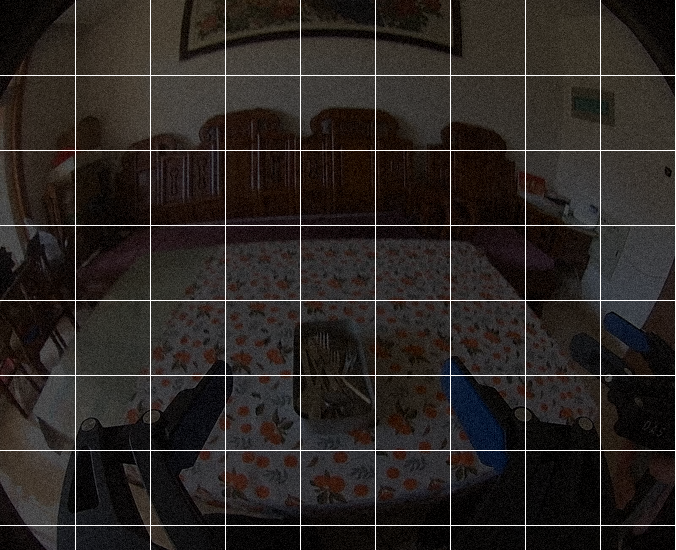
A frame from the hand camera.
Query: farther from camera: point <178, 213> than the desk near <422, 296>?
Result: yes
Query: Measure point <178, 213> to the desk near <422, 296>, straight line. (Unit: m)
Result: 1.58
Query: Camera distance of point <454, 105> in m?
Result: 1.24
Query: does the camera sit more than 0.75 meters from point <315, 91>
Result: yes
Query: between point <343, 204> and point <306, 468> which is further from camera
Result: point <343, 204>
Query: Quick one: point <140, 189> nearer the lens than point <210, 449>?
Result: no
